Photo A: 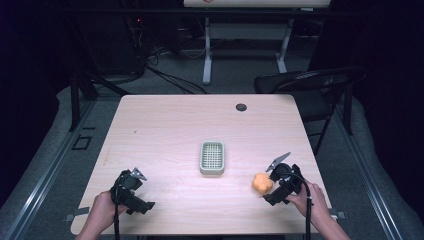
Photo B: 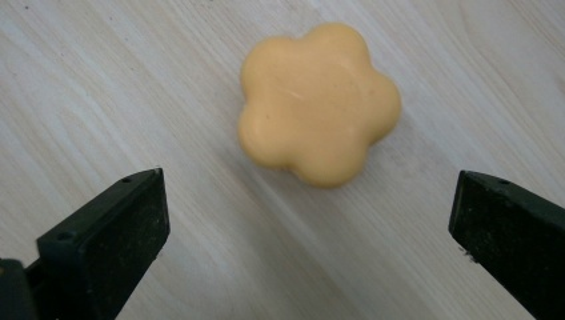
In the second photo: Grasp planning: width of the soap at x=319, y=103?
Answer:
about 2.3 in
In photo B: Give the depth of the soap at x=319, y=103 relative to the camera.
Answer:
about 4.2 in
